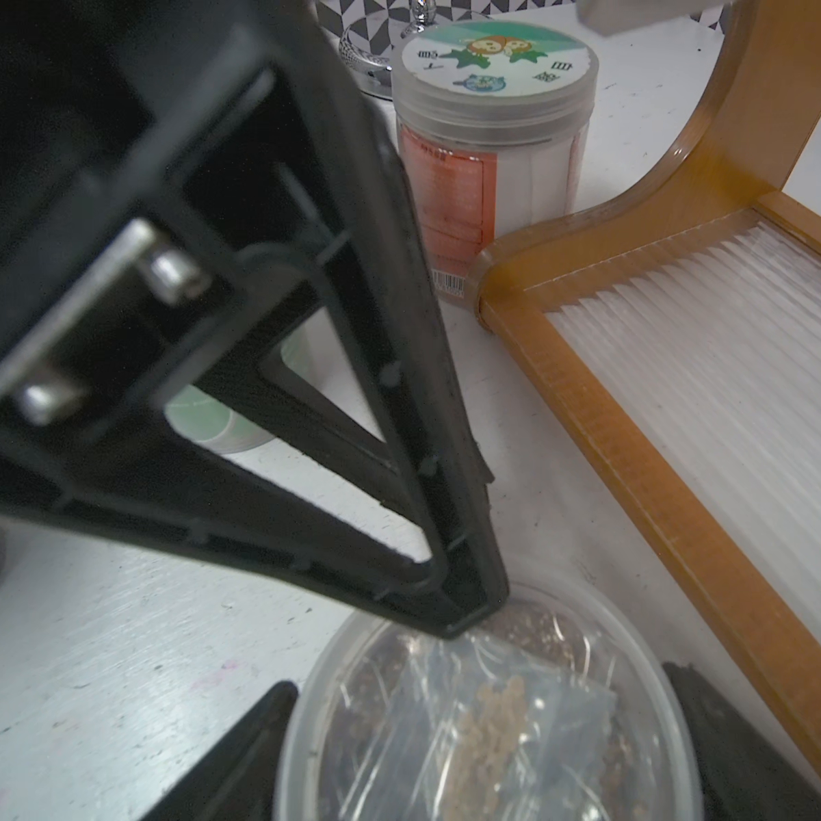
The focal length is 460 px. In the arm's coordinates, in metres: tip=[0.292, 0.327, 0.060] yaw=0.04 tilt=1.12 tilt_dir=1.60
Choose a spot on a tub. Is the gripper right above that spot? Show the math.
Tub: pixel (490, 739)
Where the gripper would land: (470, 691)
Error right in the picture ≈ 0.004 m
Error up in the picture ≈ -0.008 m
Picture right, in the arm's axes = (cos(yaw), sin(yaw)) = (cos(0.04), sin(0.04)) = (0.999, 0.040)
Picture up, in the arm's axes = (-sin(yaw), cos(yaw)) = (-0.040, 0.999)
Move = error right × picture right + error up × picture up = 0.004 × (0.999, 0.040) + (-0.008) × (-0.040, 0.999) = (0.004, -0.008) m
Target = tip + move = (0.292, 0.327) + (0.004, -0.008) = (0.296, 0.319) m
Distance to move = √(0.004² + (-0.008)²) = 0.009 m
Lined up (within 0.02 m)? 0.009 < 0.02, so yes
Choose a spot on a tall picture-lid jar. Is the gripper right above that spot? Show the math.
Tall picture-lid jar: pixel (497, 128)
Where the gripper would land: (470, 691)
Error right in the picture ≈ 0.011 m
Error up in the picture ≈ 0.171 m
Picture right, in the arm's axes = (cos(yaw), sin(yaw)) = (cos(0.04), sin(0.04)) = (0.999, 0.040)
Picture up, in the arm's axes = (-sin(yaw), cos(yaw)) = (-0.040, 0.999)
Move = error right × picture right + error up × picture up = 0.011 × (0.999, 0.040) + 0.171 × (-0.040, 0.999) = (0.004, 0.171) m
Target = tip + move = (0.292, 0.327) + (0.004, 0.171) = (0.296, 0.498) m
Distance to move = √(0.004² + 0.171²) = 0.171 m
Lined up (within 0.02 m)? 0.171 ≥ 0.02, so no
